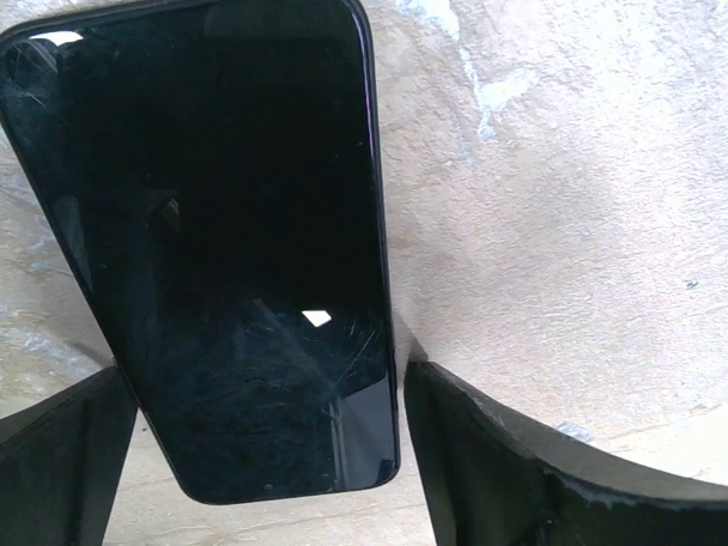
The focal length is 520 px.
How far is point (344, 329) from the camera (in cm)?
12.7
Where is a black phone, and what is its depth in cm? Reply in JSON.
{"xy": [184, 104], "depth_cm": 9.3}
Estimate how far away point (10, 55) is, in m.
0.089
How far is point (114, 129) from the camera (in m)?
0.096
